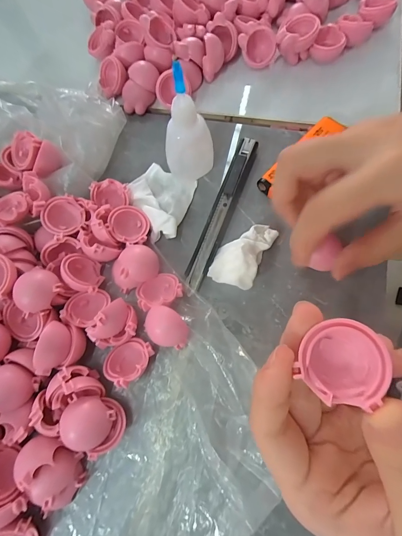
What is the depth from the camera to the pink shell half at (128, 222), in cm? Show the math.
Edges: (107, 223), (150, 223)
Real span across the line of sight ≈ 3.2 cm
Apparent span = 150 - 107 = 43 px
Focal length ≈ 280 px
Distance = focal length * real span / apparent span = 280 * 3.2 / 43 = 20.8 cm
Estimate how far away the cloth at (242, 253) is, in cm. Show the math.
Edges: (259, 224), (228, 284)
Real span across the line of sight ≈ 4.9 cm
Apparent span = sqrt((259 - 228)^2 + (284 - 224)^2) = 68 px
Distance = focal length * real span / apparent span = 280 * 4.9 / 68 = 20.2 cm
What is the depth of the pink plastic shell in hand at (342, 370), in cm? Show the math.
Edges: (292, 366), (392, 366)
Real span across the line of sight ≈ 3.6 cm
Apparent span = 392 - 292 = 100 px
Distance = focal length * real span / apparent span = 280 * 3.6 / 100 = 10.1 cm
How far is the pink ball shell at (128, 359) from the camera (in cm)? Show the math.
Edges: (148, 342), (114, 385)
Real span across the line of sight ≈ 3.6 cm
Apparent span = sqrt((148 - 114)^2 + (385 - 342)^2) = 55 px
Distance = focal length * real span / apparent span = 280 * 3.6 / 55 = 18.3 cm
